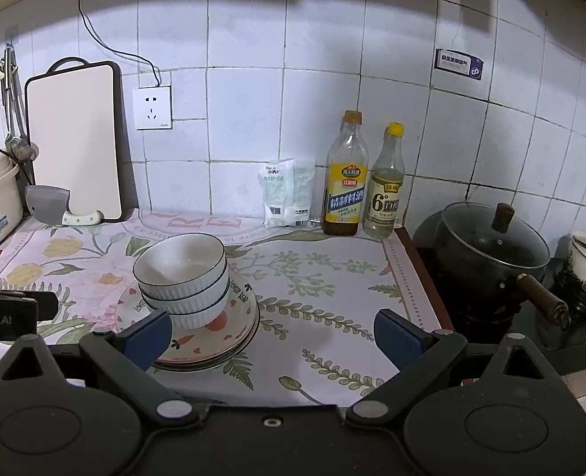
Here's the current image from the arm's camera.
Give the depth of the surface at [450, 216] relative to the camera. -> around 633 mm
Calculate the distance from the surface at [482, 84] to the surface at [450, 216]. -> around 316 mm
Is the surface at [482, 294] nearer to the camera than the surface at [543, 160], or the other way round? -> the surface at [482, 294]
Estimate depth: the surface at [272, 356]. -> around 440 mm
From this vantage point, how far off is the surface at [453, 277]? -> around 578 mm
